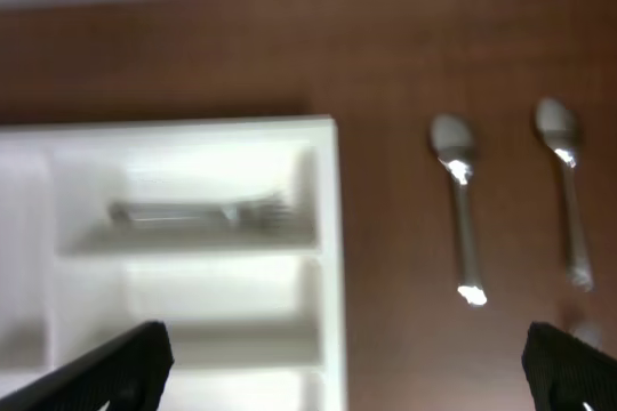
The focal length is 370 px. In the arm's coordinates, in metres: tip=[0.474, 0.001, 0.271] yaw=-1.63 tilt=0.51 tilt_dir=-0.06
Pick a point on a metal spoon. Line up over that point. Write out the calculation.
Metal spoon: pixel (451, 136)
Spot straight below the gripper: (343, 262)
Error right in the picture: about 0.110 m
Error up in the picture: about 0.130 m
Picture right, in the arm's axes = (cos(yaw), sin(yaw)) = (cos(-1.63), sin(-1.63)) = (-0.059, -0.998)
Picture up, in the arm's axes = (-sin(yaw), cos(yaw)) = (0.998, -0.059)
Move = error right * picture right + error up * picture up = 0.110 * (-0.059, -0.998) + 0.130 * (0.998, -0.059) = (0.123, -0.117) m
New position = tip + move = (0.474, 0.001) + (0.123, -0.117) = (0.597, -0.116) m
Length of the move = sqrt(0.123^2 + (-0.117)^2) = 0.170 m
Already lined up (within 0.02 m)? 0.170 >= 0.02, so no
